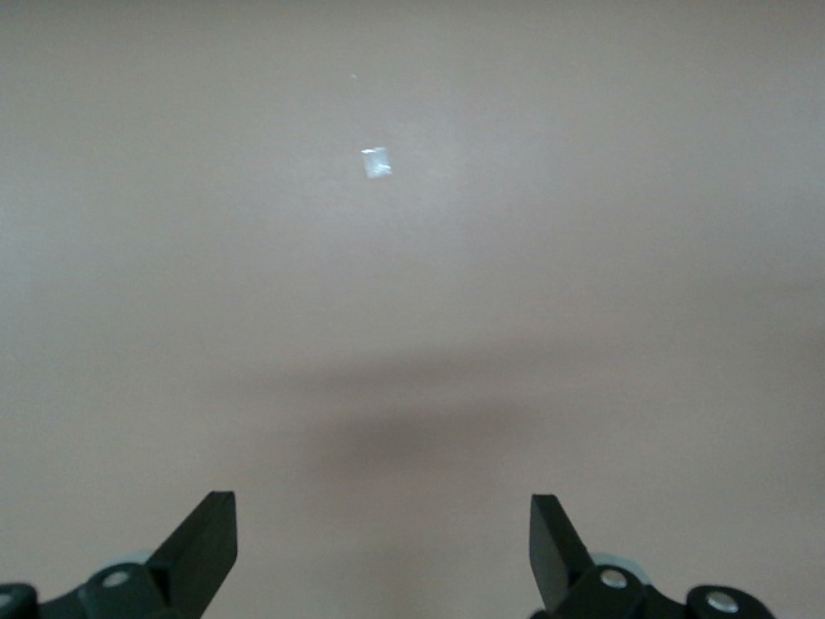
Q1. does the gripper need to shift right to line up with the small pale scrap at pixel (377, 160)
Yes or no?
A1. No

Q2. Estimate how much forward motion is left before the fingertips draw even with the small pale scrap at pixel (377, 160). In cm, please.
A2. Around 39.0 cm to go.

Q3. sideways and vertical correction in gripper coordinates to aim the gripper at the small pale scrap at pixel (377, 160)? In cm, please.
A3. Move the gripper 3.3 cm to the left and 19.5 cm up.

